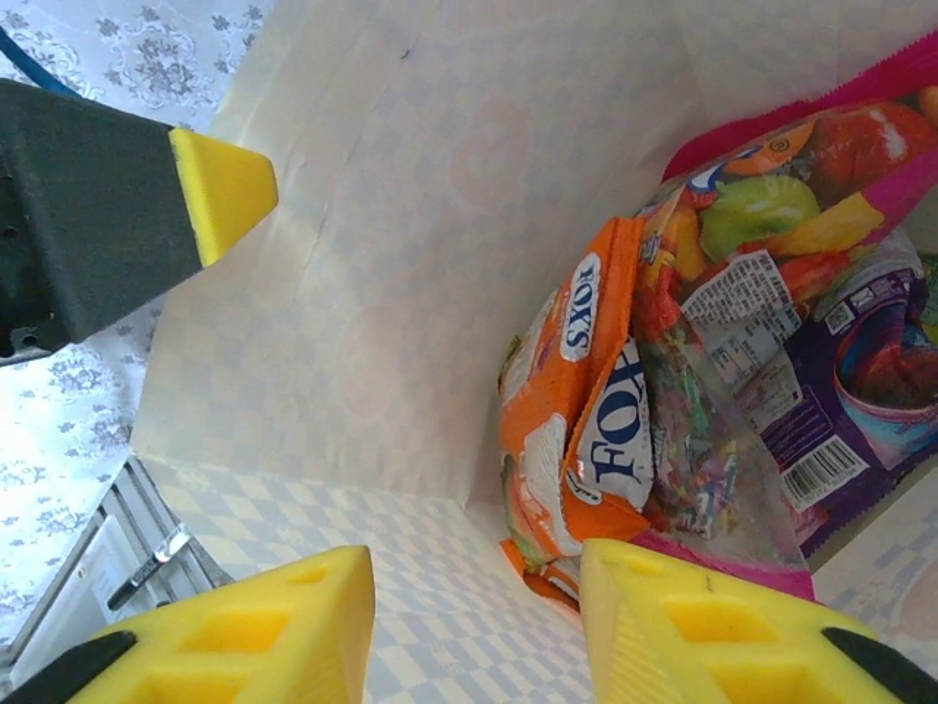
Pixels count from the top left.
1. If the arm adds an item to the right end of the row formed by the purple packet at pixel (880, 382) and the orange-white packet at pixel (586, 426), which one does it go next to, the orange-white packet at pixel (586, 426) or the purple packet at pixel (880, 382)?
the purple packet
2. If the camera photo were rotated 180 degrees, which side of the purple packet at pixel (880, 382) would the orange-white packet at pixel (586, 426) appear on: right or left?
right
